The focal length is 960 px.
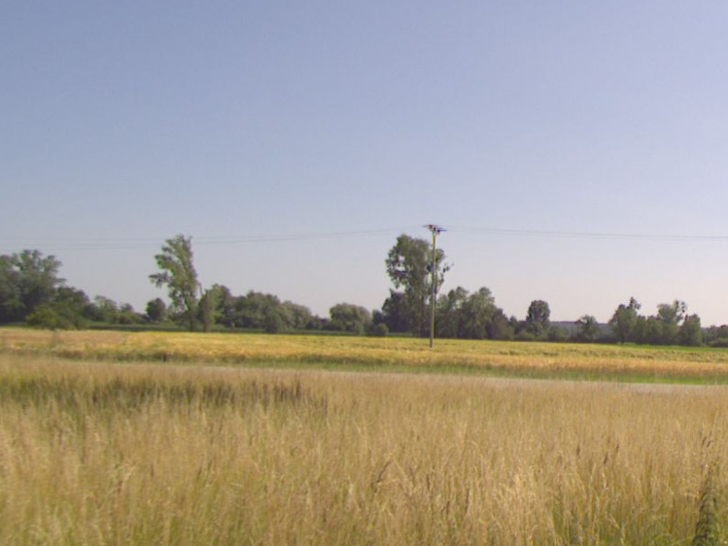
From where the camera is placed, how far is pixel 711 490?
21.7 feet

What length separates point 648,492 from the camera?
24.9ft

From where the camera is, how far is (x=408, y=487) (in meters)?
6.43

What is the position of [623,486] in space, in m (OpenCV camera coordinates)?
(1.85, 1.46, 6.58)

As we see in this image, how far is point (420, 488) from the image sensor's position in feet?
21.7

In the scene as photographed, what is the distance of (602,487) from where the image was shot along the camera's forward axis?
6.63 m

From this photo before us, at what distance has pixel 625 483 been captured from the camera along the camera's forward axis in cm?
646

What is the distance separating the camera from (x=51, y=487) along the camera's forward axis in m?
4.85

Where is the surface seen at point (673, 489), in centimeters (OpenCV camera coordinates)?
(227, 152, 672)

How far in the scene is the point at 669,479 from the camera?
22.9ft

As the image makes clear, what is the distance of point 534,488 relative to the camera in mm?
6878
